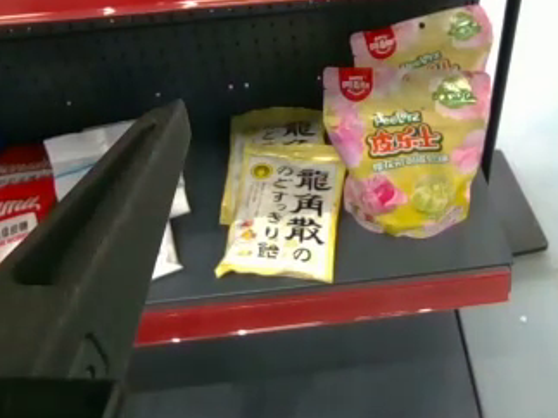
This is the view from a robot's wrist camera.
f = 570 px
Q: Give me the width of the yellow bag at x=280, y=244, please. Use millimetres.
A: 123 mm
Q: Where along the depth axis is the yellow bag at x=280, y=244, counting from the camera? Use millimetres.
A: 650 mm
